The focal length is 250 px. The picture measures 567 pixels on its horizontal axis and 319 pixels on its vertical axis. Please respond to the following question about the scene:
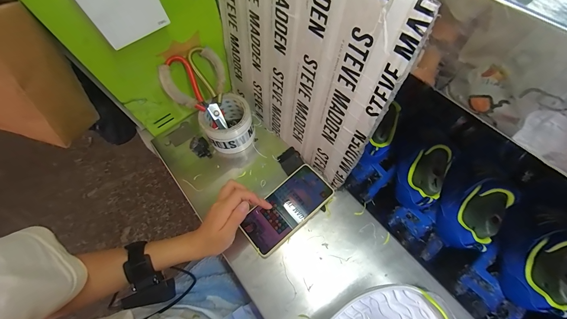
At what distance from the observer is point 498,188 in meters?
0.40

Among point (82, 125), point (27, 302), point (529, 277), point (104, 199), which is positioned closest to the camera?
point (27, 302)

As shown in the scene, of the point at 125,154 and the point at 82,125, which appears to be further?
the point at 125,154

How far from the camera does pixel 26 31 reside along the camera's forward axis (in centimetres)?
30.3

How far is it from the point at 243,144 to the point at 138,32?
245mm

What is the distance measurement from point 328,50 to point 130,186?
136.8cm

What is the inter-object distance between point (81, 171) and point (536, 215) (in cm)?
182.9

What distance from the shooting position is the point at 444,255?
2.236 feet

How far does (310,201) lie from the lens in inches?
17.60

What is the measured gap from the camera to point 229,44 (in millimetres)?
484

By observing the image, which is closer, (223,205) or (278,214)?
(223,205)

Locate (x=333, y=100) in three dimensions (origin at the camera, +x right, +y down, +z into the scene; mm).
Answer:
(66, -78, 335)

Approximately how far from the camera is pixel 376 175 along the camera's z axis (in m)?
0.52

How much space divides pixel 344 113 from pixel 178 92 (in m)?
0.30

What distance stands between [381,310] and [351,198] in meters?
0.20

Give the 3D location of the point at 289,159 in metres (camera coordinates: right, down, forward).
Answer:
(0.012, 0.000, 0.493)

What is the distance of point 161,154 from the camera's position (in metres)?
0.60

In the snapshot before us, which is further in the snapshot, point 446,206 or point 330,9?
point 446,206

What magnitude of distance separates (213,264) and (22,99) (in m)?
0.42

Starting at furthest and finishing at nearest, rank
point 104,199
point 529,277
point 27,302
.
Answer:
point 104,199, point 529,277, point 27,302

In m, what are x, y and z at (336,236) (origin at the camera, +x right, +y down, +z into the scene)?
(0.090, 0.132, 0.433)

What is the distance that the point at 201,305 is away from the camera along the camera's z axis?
45.9 cm

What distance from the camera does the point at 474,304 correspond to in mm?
409
